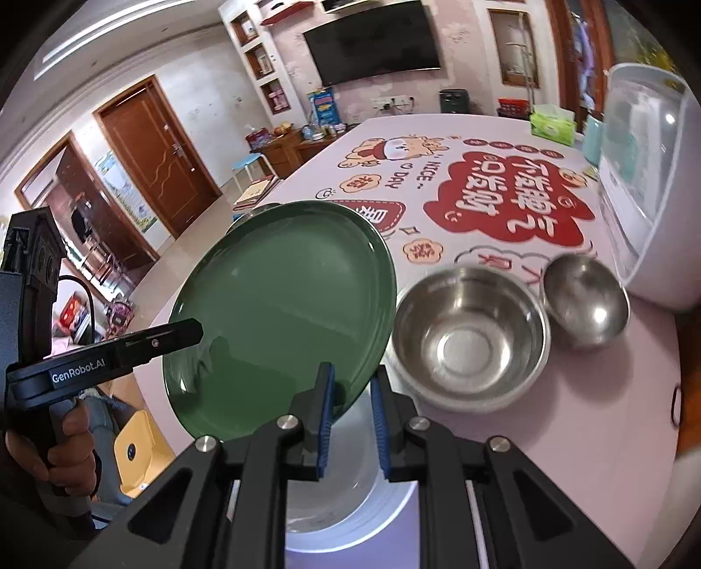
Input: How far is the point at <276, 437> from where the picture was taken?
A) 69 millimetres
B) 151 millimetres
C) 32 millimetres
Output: A
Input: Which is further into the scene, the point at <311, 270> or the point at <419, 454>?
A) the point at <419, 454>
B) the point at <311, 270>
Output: B
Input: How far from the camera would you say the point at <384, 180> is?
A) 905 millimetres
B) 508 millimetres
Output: B
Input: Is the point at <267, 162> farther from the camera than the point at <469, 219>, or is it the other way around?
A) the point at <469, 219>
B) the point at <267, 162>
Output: B
